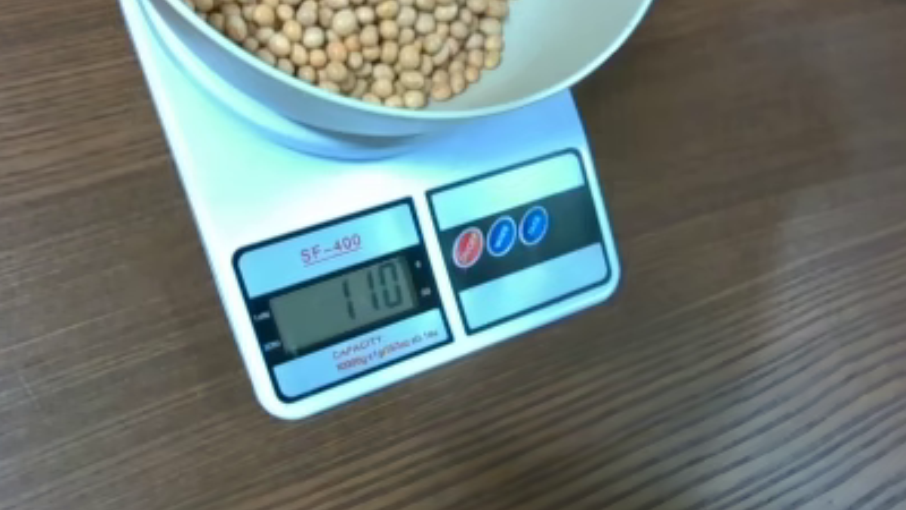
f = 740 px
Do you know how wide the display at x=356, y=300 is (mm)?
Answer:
20 millimeters
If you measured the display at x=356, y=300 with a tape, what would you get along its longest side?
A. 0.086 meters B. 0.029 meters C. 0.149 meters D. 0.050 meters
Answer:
D.
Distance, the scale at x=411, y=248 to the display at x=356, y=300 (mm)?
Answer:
27 millimeters
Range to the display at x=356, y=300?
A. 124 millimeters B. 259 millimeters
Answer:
B.
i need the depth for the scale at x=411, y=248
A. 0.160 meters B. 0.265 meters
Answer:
B.
